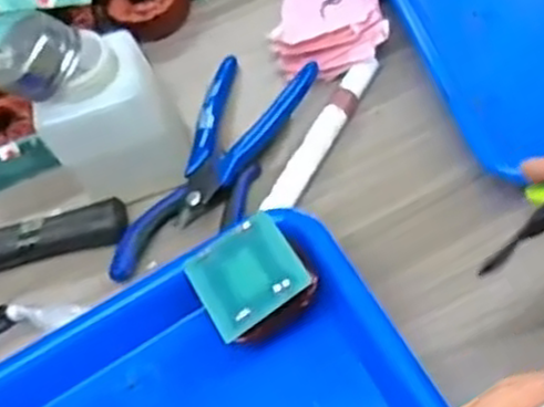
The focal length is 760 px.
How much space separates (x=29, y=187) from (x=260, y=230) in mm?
171

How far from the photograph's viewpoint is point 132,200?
455 millimetres

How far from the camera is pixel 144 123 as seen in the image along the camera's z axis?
426 mm

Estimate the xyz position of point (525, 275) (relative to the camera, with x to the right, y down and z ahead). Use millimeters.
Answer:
(126, 38, 370)

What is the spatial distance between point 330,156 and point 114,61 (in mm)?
128

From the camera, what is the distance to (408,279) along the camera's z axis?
1.412 feet

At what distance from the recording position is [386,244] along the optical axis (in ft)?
1.440

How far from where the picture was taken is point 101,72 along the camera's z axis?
40.5cm

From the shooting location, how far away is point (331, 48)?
462 millimetres

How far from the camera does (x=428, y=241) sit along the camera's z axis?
1.422ft

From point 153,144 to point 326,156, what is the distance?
0.304ft

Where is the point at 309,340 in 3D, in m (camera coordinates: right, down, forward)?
(0.021, 0.066, 0.389)

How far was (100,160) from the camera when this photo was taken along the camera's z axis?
1.417 ft

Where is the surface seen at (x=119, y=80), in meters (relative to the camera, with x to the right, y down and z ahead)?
(-0.073, -0.063, 0.411)

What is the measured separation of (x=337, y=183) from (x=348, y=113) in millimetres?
42

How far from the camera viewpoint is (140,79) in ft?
1.375
